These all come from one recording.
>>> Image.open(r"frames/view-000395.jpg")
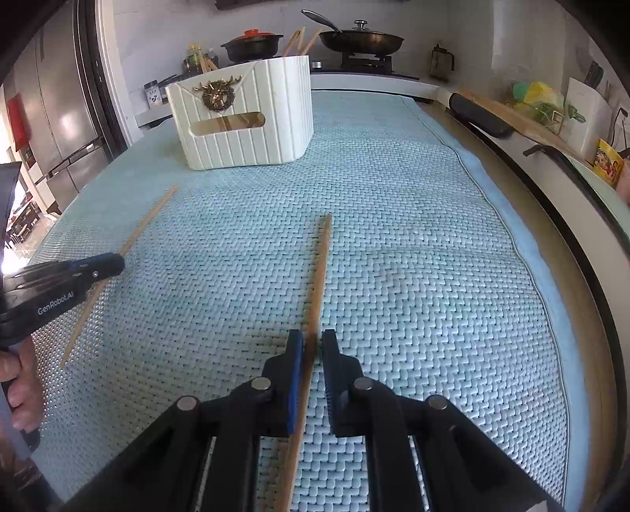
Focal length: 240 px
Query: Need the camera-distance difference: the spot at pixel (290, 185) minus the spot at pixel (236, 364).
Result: 10.0 cm.
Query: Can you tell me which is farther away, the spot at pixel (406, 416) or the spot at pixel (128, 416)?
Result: The spot at pixel (128, 416).
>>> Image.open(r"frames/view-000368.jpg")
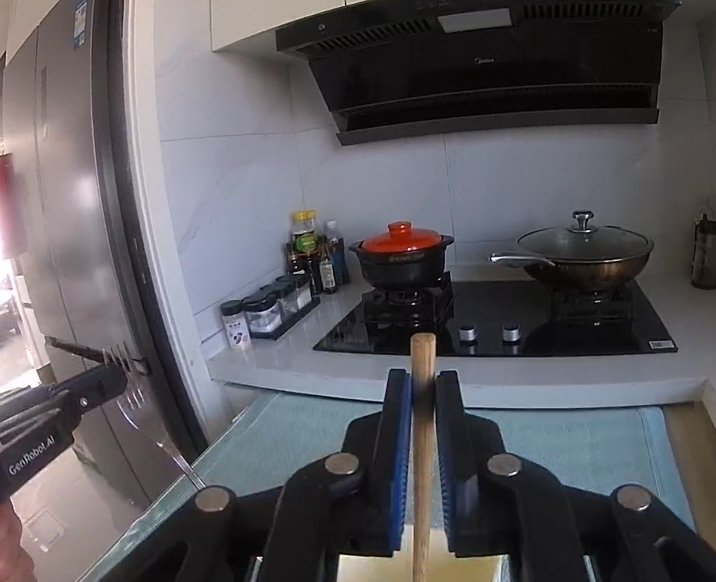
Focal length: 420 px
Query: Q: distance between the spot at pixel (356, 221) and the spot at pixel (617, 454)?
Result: 99.5 cm.
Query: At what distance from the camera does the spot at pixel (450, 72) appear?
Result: 89.0 cm.
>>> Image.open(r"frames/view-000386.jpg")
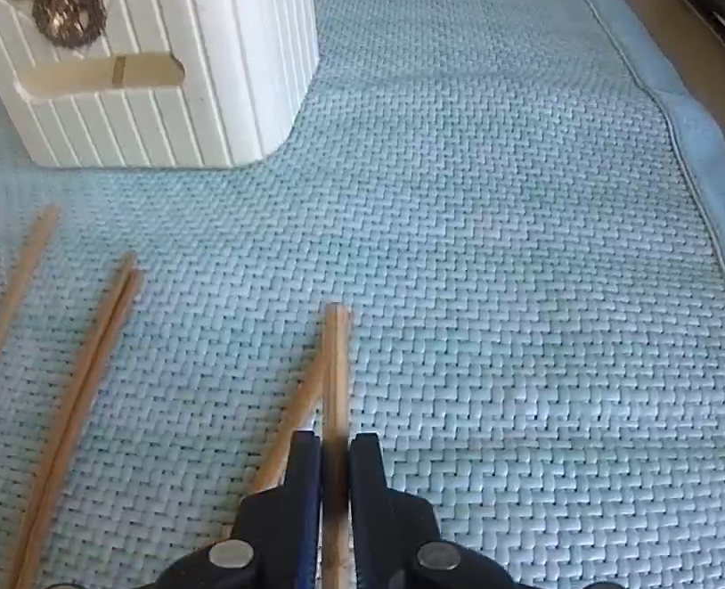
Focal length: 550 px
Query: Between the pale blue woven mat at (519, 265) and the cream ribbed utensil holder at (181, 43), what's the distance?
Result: 16.3 cm.
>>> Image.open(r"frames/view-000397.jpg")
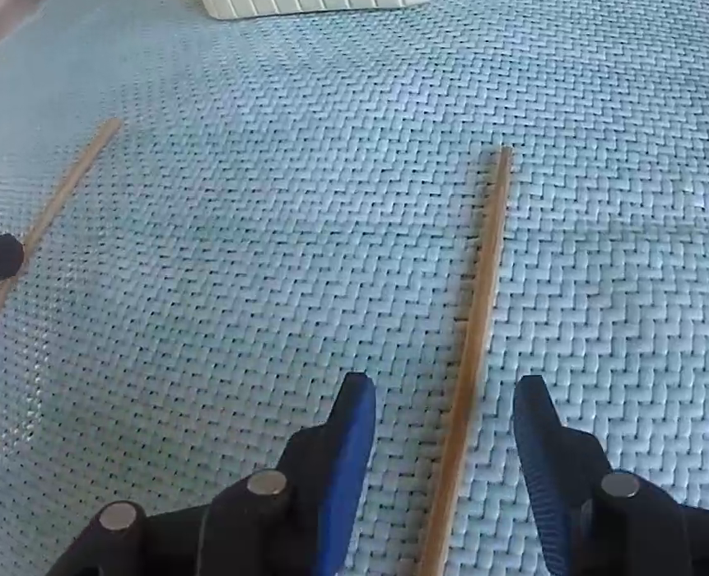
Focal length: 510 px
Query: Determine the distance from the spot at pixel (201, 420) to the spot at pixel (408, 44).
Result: 18.0 cm.
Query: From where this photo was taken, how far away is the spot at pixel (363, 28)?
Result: 23.3 cm.
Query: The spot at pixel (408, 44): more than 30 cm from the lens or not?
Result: No.
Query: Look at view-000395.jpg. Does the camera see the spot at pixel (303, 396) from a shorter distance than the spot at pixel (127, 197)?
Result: Yes.
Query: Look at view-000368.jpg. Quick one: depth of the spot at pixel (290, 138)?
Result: 125.1 cm.
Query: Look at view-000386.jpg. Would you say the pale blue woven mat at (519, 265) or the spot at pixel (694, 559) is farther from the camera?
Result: The pale blue woven mat at (519, 265).
